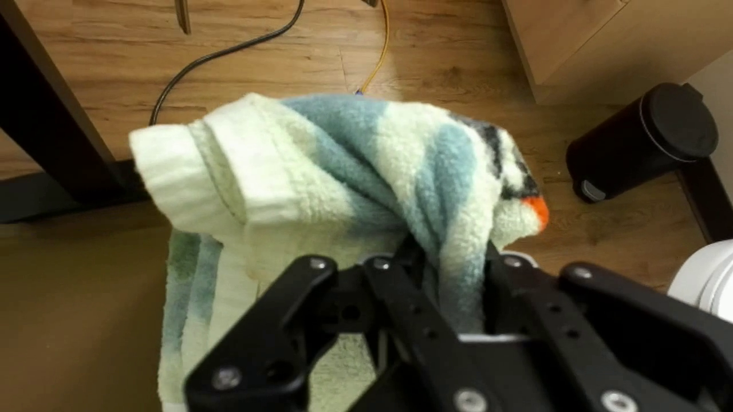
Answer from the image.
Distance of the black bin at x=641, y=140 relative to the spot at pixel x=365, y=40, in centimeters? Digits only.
75.1
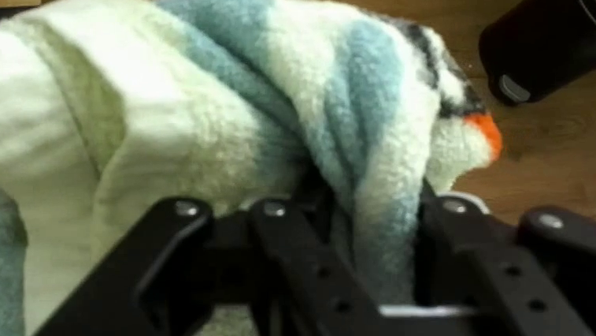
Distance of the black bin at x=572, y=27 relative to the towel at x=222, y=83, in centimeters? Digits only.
113.3
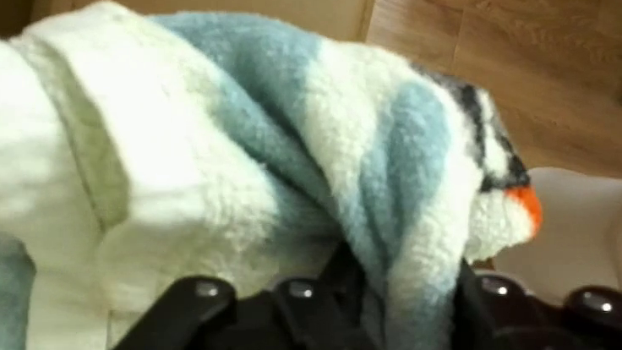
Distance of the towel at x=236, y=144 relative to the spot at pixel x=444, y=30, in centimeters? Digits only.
94.0
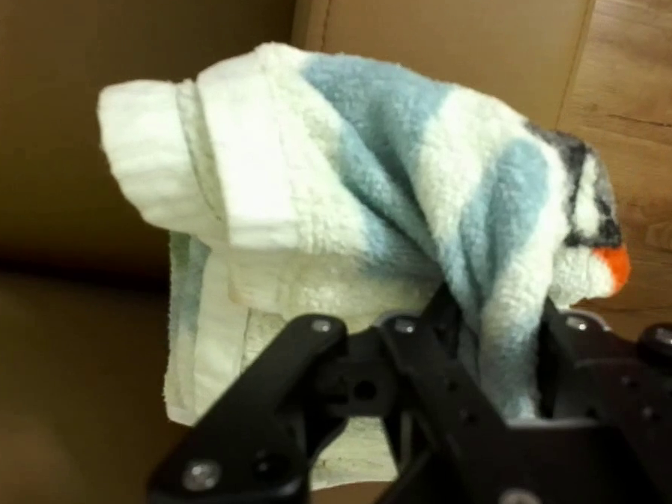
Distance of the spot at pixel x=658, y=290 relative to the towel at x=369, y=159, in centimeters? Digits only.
99.1
